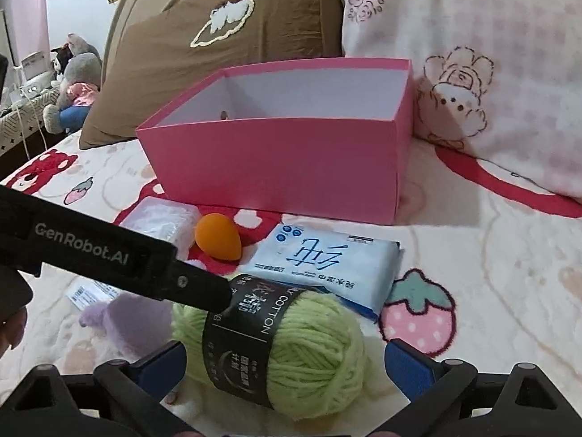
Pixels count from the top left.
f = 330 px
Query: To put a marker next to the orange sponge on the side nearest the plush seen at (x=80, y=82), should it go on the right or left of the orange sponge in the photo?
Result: left
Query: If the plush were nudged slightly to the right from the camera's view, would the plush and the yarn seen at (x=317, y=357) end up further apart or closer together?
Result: closer together
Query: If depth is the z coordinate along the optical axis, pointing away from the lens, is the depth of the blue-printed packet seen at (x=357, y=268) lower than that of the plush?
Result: yes
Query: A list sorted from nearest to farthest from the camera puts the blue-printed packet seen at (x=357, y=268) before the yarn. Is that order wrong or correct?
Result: wrong
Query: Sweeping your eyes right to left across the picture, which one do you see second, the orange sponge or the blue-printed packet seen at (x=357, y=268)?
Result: the orange sponge
